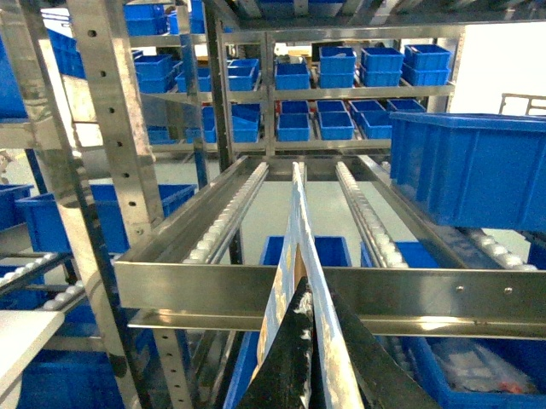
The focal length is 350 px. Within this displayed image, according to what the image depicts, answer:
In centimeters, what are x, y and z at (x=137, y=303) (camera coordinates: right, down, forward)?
(-20.4, 12.9, 48.2)

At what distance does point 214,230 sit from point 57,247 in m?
0.735

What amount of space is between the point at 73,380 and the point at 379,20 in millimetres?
1341

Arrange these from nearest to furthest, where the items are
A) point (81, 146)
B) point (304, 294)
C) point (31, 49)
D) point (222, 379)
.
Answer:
point (304, 294) → point (31, 49) → point (81, 146) → point (222, 379)

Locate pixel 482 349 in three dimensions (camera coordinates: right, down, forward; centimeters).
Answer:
(60.1, 41.7, 103.4)

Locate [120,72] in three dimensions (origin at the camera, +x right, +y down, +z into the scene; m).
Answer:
(-0.228, -0.197, 0.480)

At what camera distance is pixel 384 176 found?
961 millimetres

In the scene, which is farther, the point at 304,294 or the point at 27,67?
the point at 27,67

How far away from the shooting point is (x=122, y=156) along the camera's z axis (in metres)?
0.530

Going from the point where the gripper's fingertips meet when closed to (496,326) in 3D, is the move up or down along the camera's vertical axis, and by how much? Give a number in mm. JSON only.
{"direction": "down", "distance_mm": 129}

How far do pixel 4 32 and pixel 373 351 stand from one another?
0.588 m

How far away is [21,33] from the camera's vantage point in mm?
440

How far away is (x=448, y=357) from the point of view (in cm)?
101.6

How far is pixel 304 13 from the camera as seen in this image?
1008 mm

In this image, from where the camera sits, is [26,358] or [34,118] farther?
[26,358]

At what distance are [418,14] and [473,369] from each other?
1.051 meters

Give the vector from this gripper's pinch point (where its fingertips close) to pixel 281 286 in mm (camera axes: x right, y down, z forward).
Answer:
(-10, 11, 54)

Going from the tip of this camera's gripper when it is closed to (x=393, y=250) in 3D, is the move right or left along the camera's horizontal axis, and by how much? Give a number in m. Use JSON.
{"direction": "right", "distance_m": 0.168}

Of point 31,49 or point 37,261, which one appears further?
point 37,261

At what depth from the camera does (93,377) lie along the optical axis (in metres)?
0.893

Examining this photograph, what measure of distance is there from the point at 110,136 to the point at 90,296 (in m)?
0.305

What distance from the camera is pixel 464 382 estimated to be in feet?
3.055

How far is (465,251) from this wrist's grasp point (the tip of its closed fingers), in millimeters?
480

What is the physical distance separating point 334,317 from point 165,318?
472 millimetres

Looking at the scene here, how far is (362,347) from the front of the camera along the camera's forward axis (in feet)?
0.226

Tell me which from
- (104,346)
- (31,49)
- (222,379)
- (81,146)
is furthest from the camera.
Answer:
(222,379)

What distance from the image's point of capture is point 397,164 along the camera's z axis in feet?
2.613
